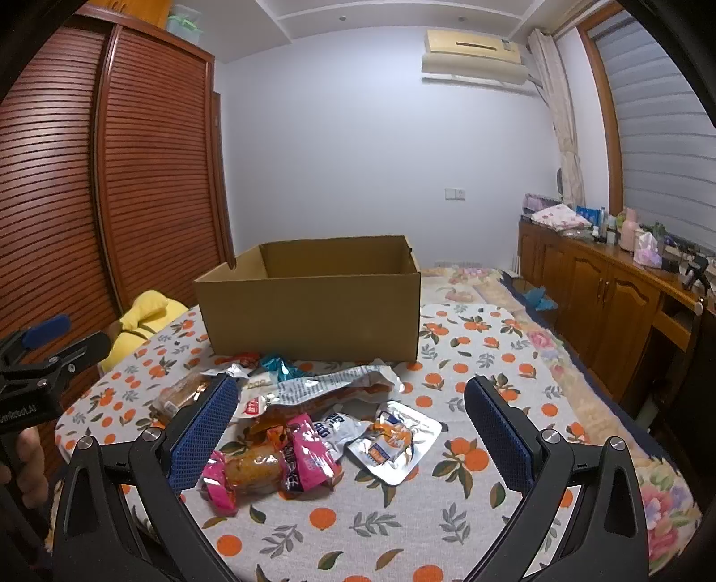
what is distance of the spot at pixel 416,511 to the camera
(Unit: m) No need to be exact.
~0.16 meters
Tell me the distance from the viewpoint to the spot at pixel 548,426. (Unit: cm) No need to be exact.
~21 centimeters
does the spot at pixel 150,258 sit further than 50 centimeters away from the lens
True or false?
True
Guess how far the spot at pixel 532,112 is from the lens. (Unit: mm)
~1547 millimeters
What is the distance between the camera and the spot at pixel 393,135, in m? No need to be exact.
~1.86 meters
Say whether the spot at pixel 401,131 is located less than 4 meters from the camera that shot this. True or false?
True
